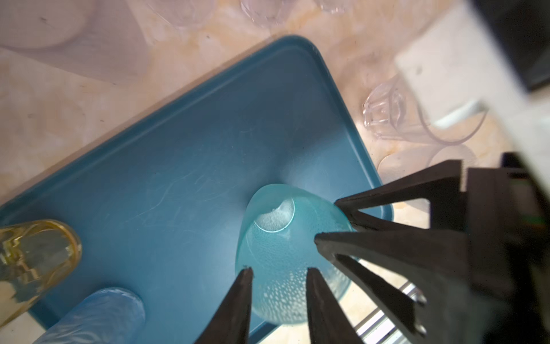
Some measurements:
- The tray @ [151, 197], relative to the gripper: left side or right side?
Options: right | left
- left
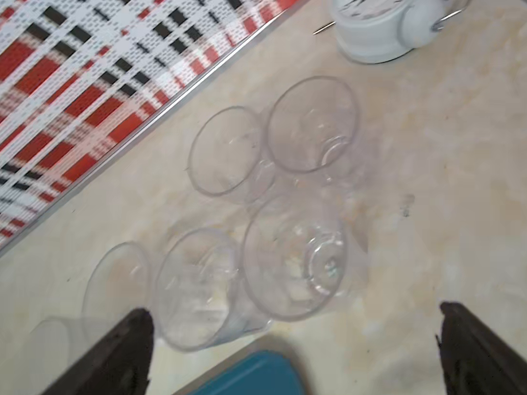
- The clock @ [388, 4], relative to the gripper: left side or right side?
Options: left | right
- right
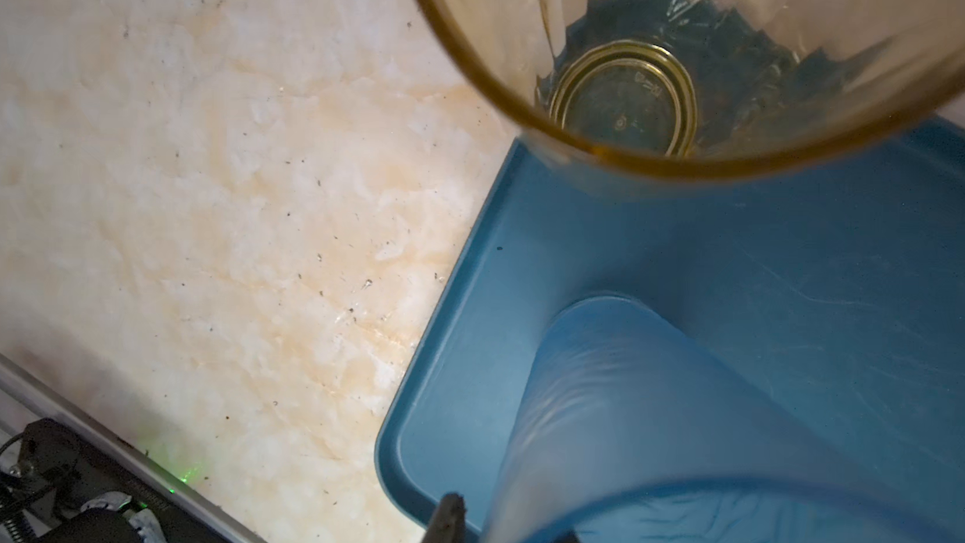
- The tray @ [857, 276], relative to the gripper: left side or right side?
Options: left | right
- right
